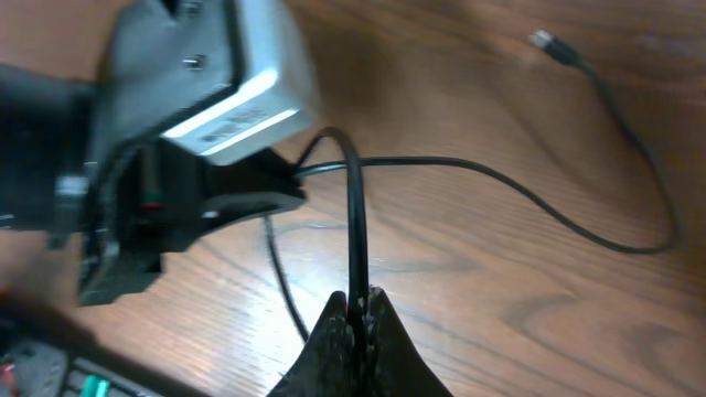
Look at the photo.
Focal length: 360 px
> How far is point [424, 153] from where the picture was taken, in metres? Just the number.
0.325
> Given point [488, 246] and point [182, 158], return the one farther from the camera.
point [488, 246]
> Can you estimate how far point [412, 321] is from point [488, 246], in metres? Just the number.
0.094
